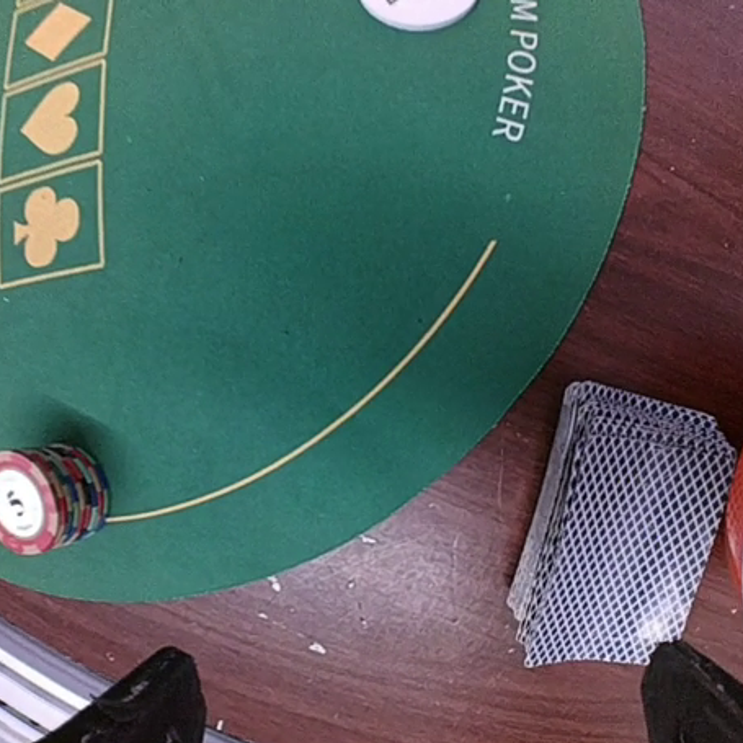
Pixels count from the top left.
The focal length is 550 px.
Is the separation between the white dealer disc at (x=413, y=20) and the tool tip below 90 millimeters?
=> no
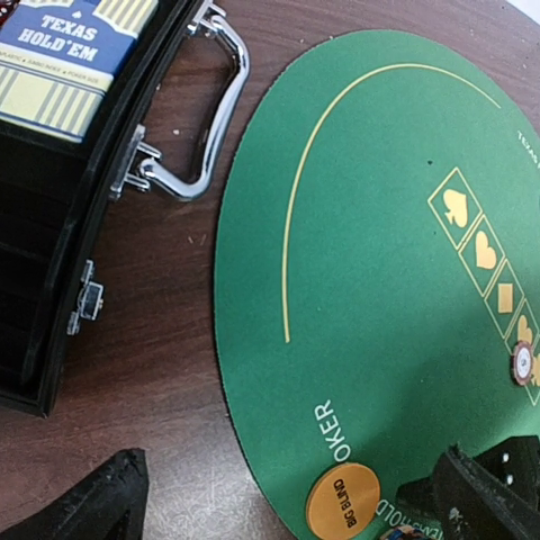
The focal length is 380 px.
Is the separation between the black case at (x=5, y=242) and the tool tip below 90 millimeters?
=> no
